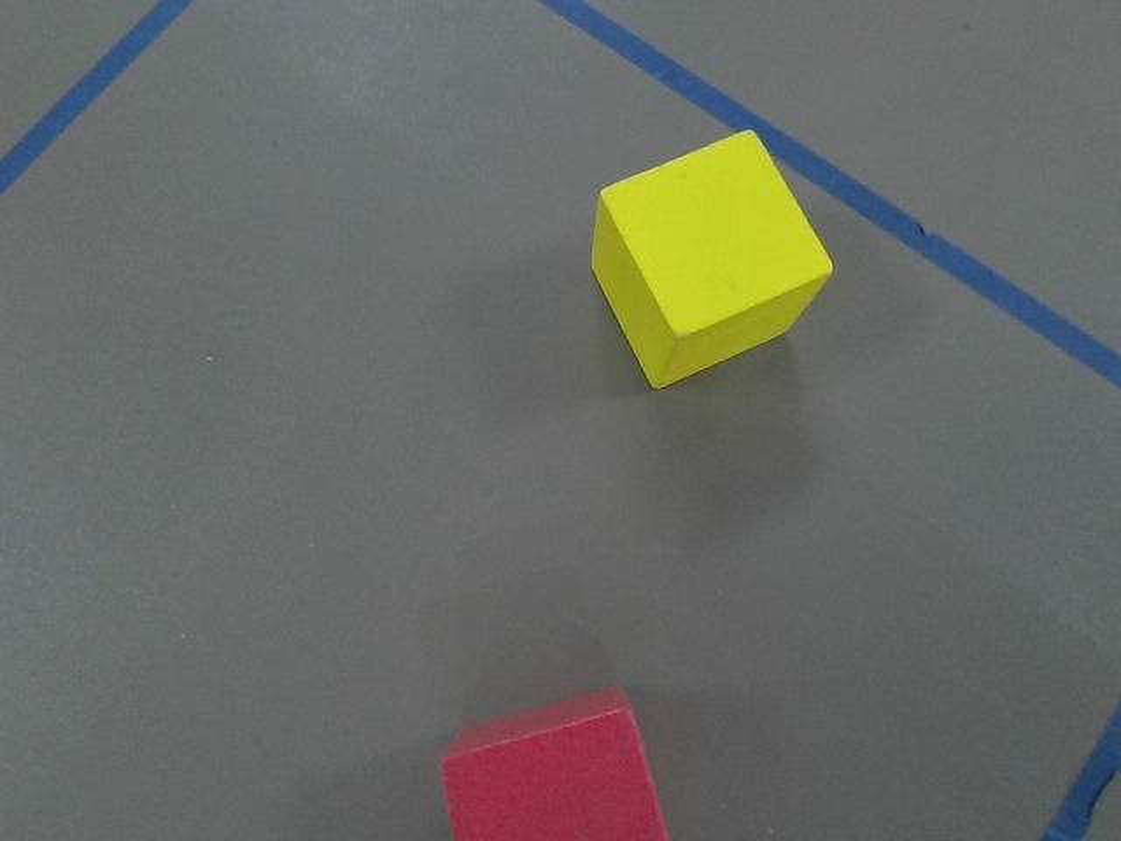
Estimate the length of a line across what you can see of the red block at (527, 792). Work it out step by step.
True span ≈ 5.1 cm
Endpoints: (446, 812), (649, 762)
Span in pixels = √((649 - 446)² + (812 - 762)²) = 209 px
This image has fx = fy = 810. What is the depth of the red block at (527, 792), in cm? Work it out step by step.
Depth = focal length × true span / span in pixels = 810 × 5.1 / 209 = 19.8 cm
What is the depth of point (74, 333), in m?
0.275
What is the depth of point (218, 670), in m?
0.251
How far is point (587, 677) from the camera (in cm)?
25.0
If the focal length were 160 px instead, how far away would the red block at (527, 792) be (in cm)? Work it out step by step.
Depth = focal length × true span / span in pixels = 160 × 5.1 / 209 = 3.9 cm
